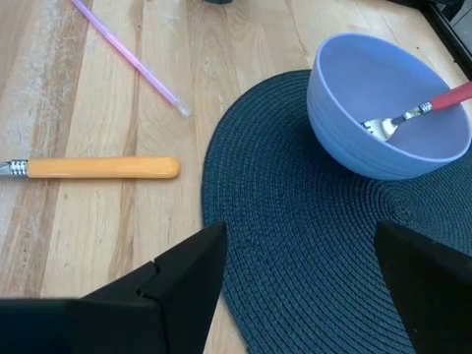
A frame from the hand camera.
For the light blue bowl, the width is 14 centimetres.
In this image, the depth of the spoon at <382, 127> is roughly 30 centimetres.
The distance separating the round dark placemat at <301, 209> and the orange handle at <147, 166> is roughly 12 centimetres.
